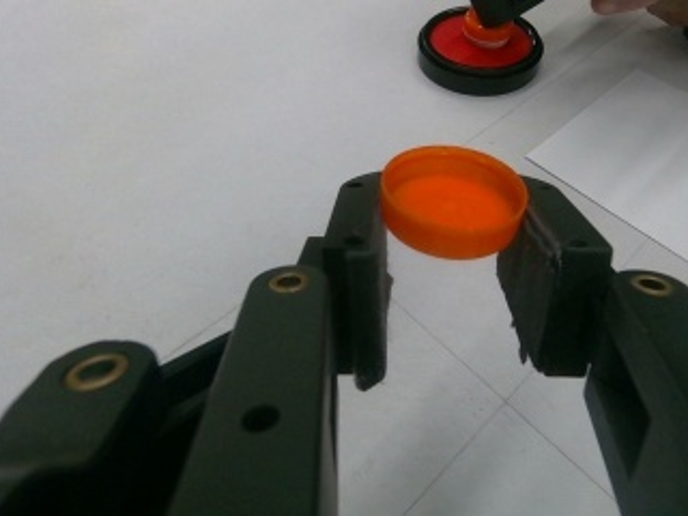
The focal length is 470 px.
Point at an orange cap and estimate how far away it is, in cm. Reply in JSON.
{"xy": [452, 201], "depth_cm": 10.8}
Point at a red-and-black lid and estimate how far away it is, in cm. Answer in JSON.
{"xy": [480, 52], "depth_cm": 24.7}
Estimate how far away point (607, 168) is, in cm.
21.5
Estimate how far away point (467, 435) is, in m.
0.145
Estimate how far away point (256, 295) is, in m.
0.074
